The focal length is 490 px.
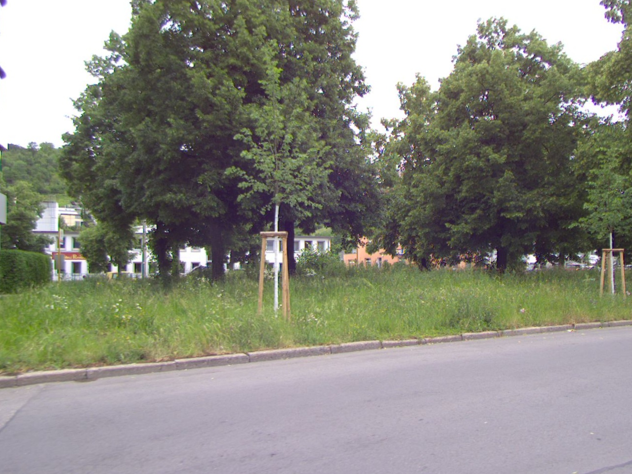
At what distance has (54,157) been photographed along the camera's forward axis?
2541 centimetres

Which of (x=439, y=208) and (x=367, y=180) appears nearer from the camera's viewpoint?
(x=367, y=180)

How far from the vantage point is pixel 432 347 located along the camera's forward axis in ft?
26.7

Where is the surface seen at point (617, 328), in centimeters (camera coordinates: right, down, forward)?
(675, 198, 1078)

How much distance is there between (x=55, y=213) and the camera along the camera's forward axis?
240 ft

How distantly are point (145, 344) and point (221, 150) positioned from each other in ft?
37.8

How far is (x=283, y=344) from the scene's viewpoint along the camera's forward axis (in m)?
7.51

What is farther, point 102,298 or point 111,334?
point 102,298

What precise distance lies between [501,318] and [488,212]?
14.5 m

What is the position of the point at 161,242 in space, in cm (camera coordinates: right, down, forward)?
(-908, 33, 2863)

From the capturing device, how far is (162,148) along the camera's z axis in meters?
15.6

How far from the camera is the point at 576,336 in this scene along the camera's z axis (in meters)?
9.48

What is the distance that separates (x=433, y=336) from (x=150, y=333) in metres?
5.03

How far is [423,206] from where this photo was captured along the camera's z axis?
2805cm

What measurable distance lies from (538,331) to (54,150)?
79.9 ft

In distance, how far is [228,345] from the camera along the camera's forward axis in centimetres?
725

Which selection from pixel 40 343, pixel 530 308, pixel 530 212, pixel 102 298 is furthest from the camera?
pixel 530 212

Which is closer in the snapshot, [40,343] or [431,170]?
[40,343]

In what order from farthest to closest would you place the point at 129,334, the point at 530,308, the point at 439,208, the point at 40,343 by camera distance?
the point at 439,208, the point at 530,308, the point at 129,334, the point at 40,343

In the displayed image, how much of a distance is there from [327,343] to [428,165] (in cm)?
2207

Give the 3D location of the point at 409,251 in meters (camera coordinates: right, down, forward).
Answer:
(5.95, 0.91, 30.78)

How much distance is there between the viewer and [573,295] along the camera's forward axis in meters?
12.4

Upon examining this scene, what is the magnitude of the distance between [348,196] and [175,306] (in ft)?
36.4
